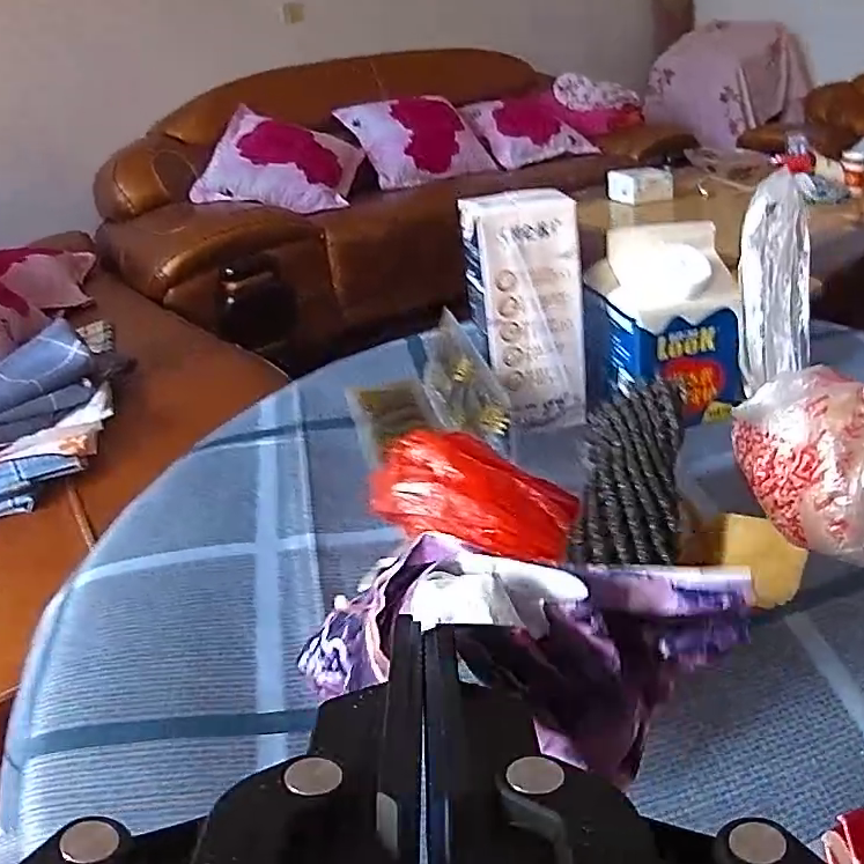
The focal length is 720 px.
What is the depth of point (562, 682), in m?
0.12
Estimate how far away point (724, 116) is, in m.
3.06
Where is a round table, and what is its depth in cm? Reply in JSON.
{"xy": [211, 673], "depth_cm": 26.4}
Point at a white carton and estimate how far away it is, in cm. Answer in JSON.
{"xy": [529, 303], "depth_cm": 36.4}
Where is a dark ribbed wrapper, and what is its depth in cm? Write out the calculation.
Pixel: (633, 471)
Opposite edges: (586, 472), (676, 473)
Span in the image = sqrt((676 - 586)^2 + (473 - 472)^2) = 90 px
True span ≈ 3.3 cm
Depth = focal length * true span / span in the image = 720 * 3.3 / 90 = 26.4 cm
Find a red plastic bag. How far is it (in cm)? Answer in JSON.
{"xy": [477, 494], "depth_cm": 25.6}
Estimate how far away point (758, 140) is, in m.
2.57
